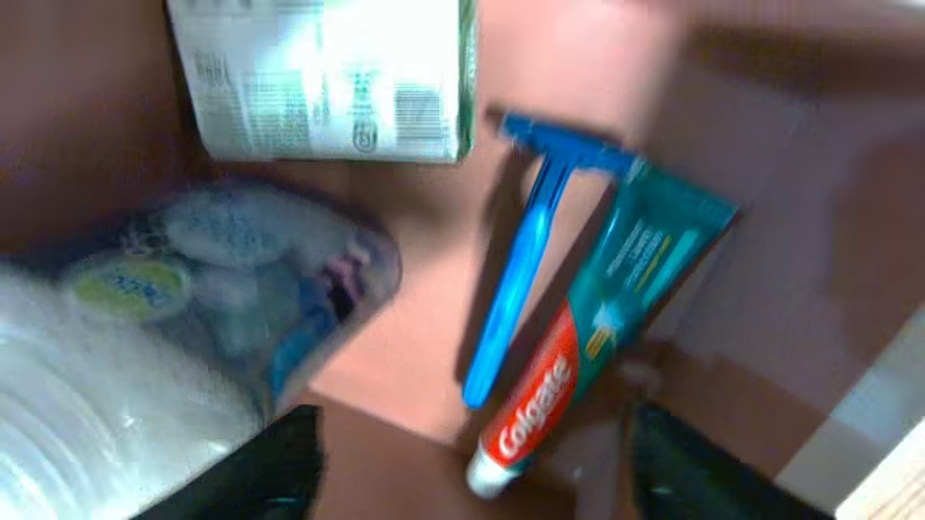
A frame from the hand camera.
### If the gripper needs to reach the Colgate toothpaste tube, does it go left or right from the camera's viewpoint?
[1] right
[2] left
1

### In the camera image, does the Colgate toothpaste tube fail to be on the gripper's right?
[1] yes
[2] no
2

